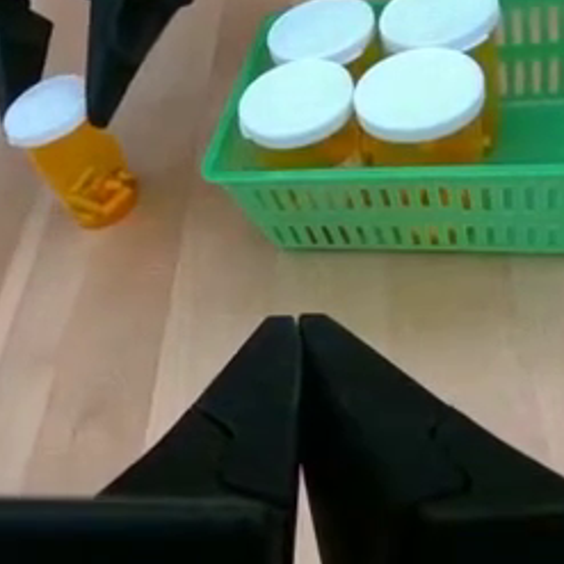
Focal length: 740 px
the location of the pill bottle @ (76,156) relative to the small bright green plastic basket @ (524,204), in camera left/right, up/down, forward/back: 0.17 metres to the left, 0.03 metres up and 0.10 metres forward
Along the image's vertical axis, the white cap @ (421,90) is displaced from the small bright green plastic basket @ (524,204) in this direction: up.
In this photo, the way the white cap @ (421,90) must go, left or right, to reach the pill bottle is left.
